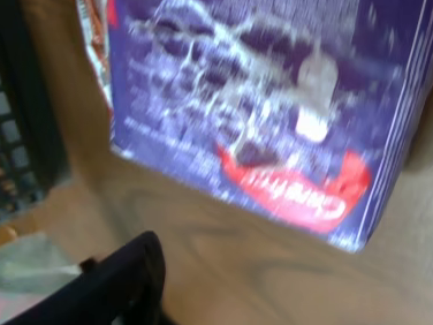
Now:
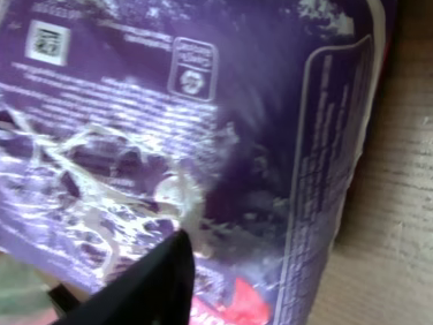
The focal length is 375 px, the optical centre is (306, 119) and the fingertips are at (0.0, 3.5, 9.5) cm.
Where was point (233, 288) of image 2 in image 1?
[341, 161]
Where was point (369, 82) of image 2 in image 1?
out of view
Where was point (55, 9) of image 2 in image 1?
out of view
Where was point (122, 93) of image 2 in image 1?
out of view
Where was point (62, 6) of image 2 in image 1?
out of view
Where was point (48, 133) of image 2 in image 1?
[226, 19]
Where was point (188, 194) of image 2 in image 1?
[324, 69]
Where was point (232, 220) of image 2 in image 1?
[358, 89]
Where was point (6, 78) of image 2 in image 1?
out of view
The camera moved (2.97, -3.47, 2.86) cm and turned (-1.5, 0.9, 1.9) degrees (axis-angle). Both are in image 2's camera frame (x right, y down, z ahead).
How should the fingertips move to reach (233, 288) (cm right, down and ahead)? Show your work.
In image 1: (341, 161)
Lens distortion: small
Without the rotation = (341, 161) rotated by (1.5, -0.9, -1.9) degrees = (336, 150)
Parallax in y = 150 - 288 = -138 px
Pixels from centre = 150 - 119 = 31 px
Depth = (focal length * move down - pixels from centre * move ahead) / parallax = (375 * (-3.47) - 31 * 2.86) / (-138) = (-1301.25 - 88.66) / (-138) = -1389.91 / (-138) = 10.1 cm
Right of the camera = (x - centre x) * depth / focal length = (233 - 306) * 10.1 / 375 = -2.0 cm
Down from the camera = (y - centre y) * depth / focal length = (288 - 119) * 10.1 / 375 = 4.6 cm
From the fingertips = (right, down, depth) - fingertips = (-2.0, 4.6, 10.1) - (0.0, 3.5, 9.5) = (-2.0, 1.1, 0.6) cm
Would closing now pinch that exact spot? maybe
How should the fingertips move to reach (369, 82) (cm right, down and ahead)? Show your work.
In image 1: out of view, so can't triangulate
Estimated depth: about 8.0 cm
Right of the camera = (x - centre x) * depth / focal length = (369 - 306) * 8.0 / 375 = 1.3 cm
Down from the camera = (y - centre y) * depth / focal length = (82 - 119) * 8.0 / 375 = -0.8 cm
From the fingertips = (right, down, depth) - fingertips = (1.3, -0.8, 8.0) - (0.0, 3.5, 9.5) = (1.3, -4.3, -1.5) cm
Would closing now pinch that exact spot? no
